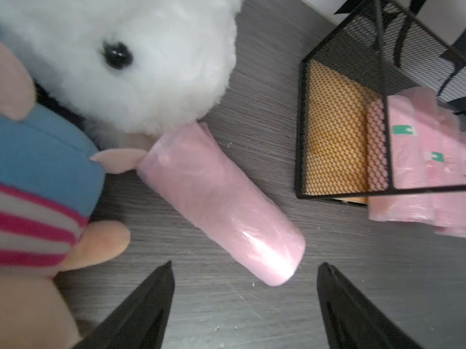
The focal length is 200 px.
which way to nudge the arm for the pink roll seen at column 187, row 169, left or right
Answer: Left
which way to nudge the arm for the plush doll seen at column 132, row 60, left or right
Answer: Left
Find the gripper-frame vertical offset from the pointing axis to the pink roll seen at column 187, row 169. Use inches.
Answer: 1.3 inches up
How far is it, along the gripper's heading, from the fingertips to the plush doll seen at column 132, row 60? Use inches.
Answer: 1.4 inches
